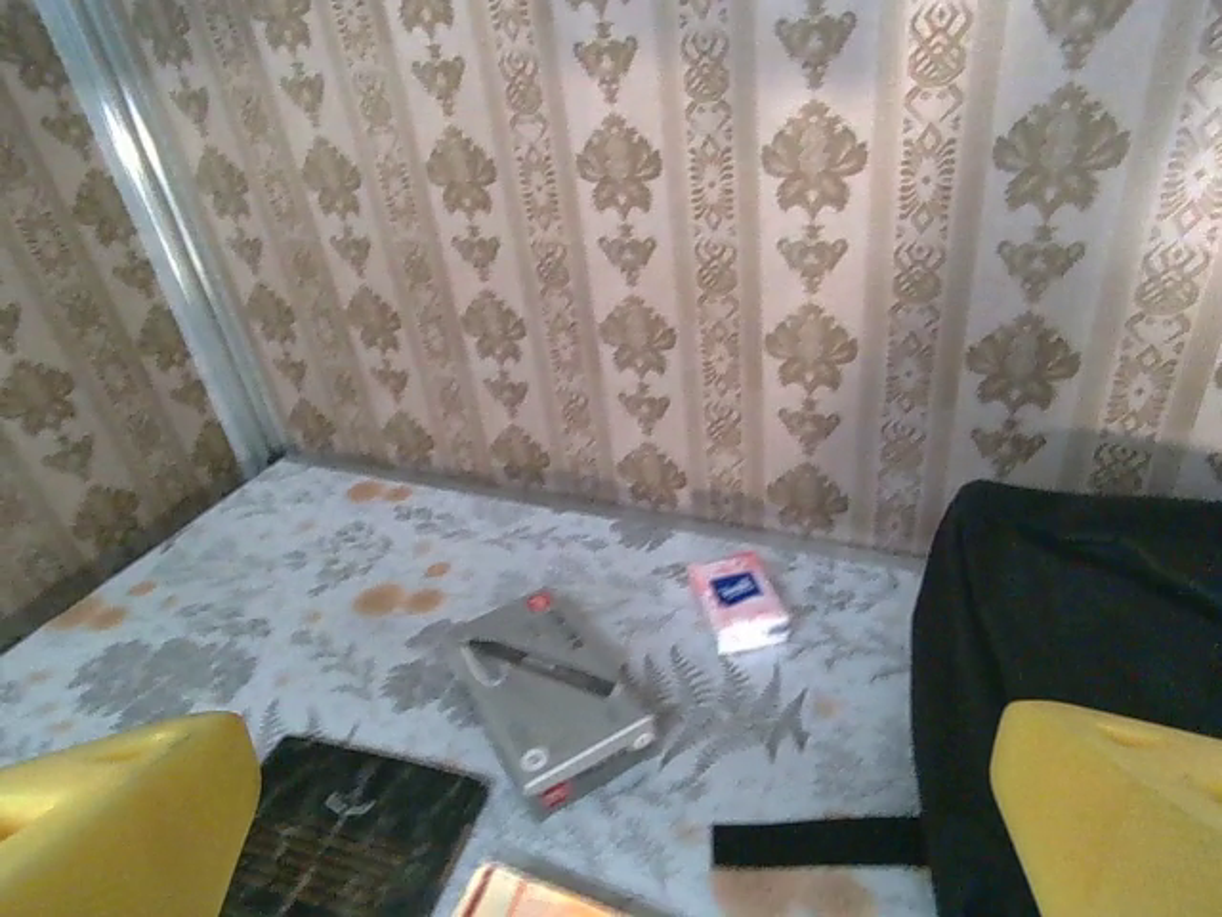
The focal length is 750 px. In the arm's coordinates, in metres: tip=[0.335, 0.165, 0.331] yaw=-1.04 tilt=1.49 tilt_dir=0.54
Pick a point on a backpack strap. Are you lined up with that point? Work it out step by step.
Backpack strap: at (820, 839)
Spot straight below the gripper: below the picture
Offset right in the picture ≈ 0.070 m
Offset up in the picture ≈ 0.183 m
Picture right, in the arm's axes = (cos(yaw), sin(yaw)) = (cos(-1.04), sin(-1.04)) = (0.506, -0.862)
Picture up, in the arm's axes = (-sin(yaw), cos(yaw)) = (0.862, 0.506)
Move = offset right × picture right + offset up × picture up = 0.070 × (0.506, -0.862) + 0.183 × (0.862, 0.506) = (0.193, 0.032) m
New position = tip + move = (0.335, 0.165) + (0.193, 0.032) = (0.528, 0.197) m
Length of the move = √(0.193² + 0.032²) = 0.196 m
Lined up (within 0.02 m)? 0.196 ≥ 0.02, so no
